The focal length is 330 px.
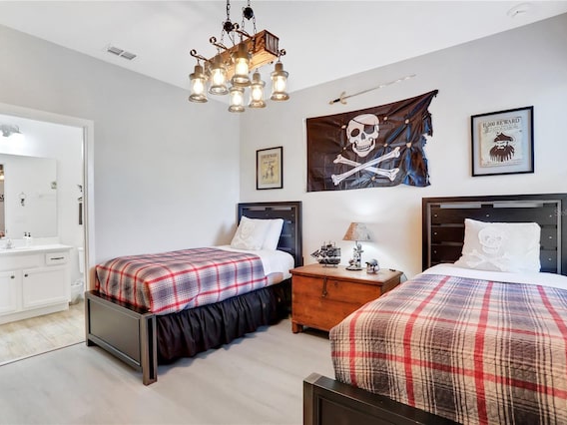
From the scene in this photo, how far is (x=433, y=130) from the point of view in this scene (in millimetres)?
3170

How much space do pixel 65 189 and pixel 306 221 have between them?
3.26m

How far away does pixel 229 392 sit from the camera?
221 cm

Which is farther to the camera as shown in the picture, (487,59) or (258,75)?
(487,59)

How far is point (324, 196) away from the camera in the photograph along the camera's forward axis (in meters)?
3.84

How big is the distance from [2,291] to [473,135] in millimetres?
4914

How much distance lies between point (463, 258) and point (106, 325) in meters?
2.98

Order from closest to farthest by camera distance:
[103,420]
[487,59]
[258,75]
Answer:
[103,420], [258,75], [487,59]

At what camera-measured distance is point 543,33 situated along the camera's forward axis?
2.70 m

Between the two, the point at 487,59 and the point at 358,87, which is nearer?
the point at 487,59

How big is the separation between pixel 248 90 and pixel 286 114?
60 centimetres

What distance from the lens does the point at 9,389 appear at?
7.23 ft

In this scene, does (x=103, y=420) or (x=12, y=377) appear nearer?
(x=103, y=420)

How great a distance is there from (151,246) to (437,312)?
118 inches

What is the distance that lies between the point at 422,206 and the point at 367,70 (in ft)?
5.09

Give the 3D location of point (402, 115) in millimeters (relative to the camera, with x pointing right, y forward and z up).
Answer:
(1184, 3319, 969)

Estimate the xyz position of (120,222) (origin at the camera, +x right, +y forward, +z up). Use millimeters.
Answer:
(-1666, 3279, -108)

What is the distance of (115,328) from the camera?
2595 mm

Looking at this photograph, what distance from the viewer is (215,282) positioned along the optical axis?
287 centimetres

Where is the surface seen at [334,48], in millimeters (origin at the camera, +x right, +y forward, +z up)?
(473, 3063, 1522)

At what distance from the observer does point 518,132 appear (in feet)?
9.12

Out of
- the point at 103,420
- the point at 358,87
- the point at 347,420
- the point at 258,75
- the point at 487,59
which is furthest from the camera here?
the point at 358,87

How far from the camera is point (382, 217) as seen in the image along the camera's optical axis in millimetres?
3447
